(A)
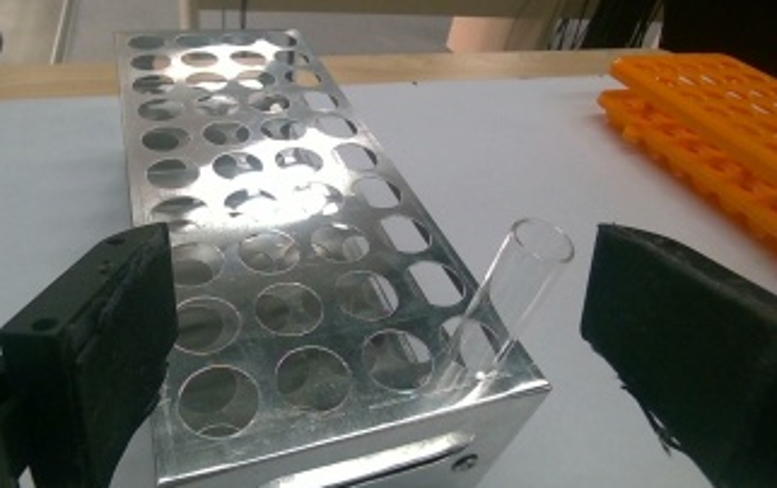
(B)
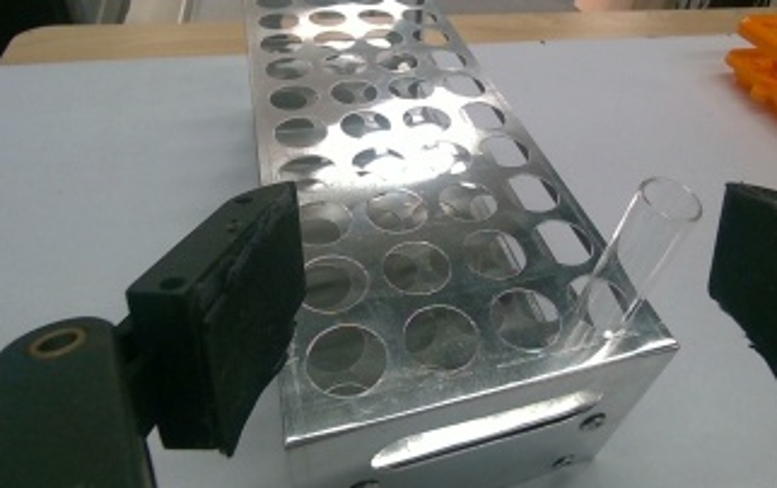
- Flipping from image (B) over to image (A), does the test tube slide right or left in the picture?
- Left
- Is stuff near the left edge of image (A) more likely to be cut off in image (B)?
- No
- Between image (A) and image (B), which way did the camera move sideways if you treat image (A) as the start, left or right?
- Left
